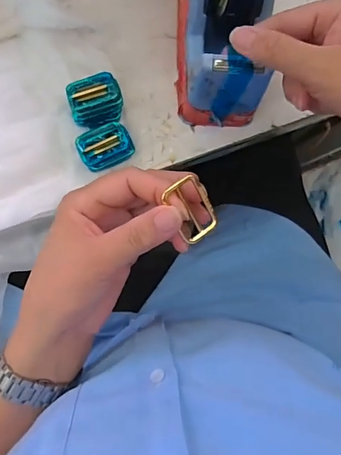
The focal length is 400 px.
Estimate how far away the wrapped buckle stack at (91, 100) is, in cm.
36.0
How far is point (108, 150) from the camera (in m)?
0.352
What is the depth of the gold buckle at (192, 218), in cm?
27.2
